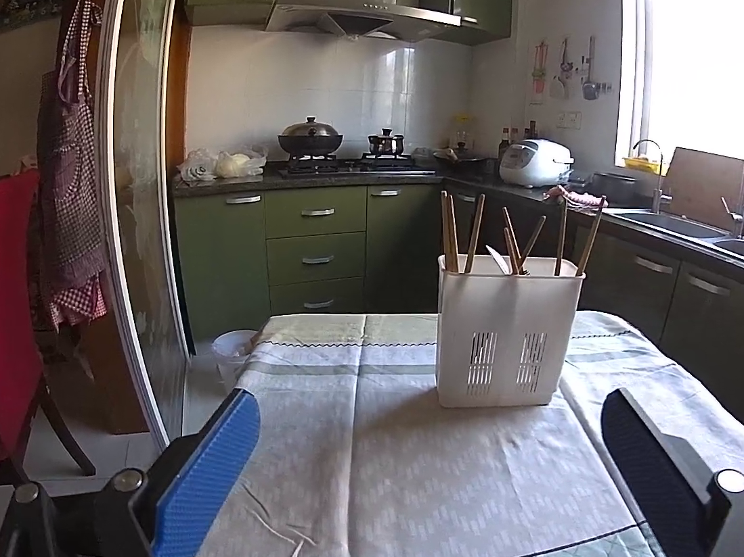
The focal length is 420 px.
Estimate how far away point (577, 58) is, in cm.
176.4
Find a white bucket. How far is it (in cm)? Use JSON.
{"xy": [501, 328], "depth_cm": 39.9}
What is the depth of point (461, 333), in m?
0.399
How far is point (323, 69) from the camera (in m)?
2.026
